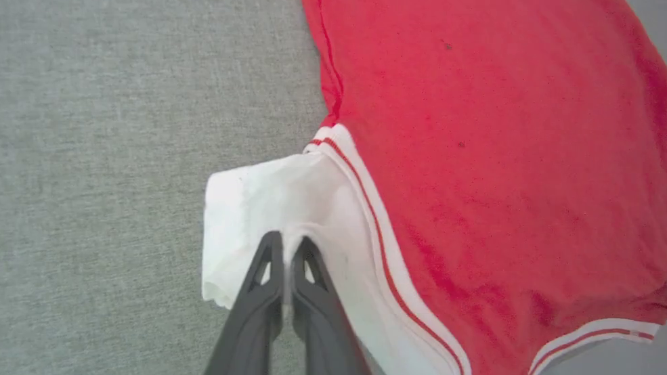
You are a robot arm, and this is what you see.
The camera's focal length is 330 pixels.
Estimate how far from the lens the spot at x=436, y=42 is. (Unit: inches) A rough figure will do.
The depth is 8 in.
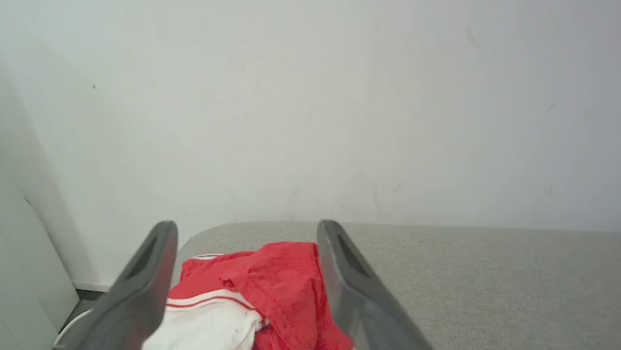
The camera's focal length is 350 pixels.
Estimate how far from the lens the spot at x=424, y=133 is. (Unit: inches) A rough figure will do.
The depth is 23 in.
